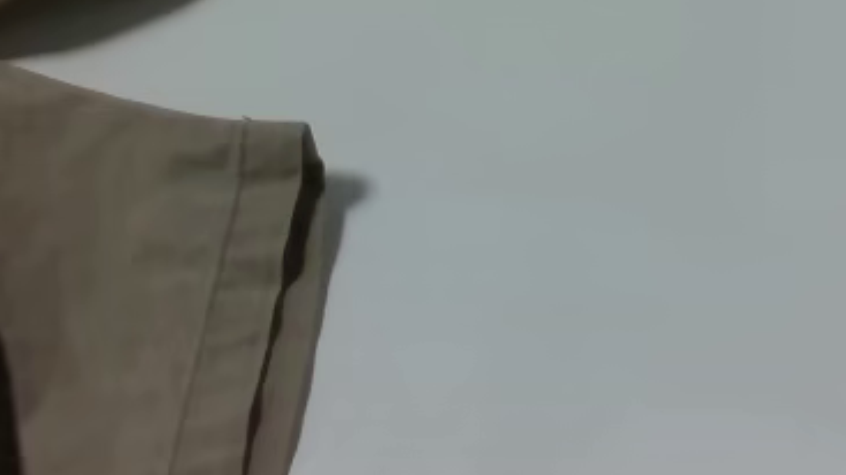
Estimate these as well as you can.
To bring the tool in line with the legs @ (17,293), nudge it left.
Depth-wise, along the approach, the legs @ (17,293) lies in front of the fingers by 26.4 centimeters.
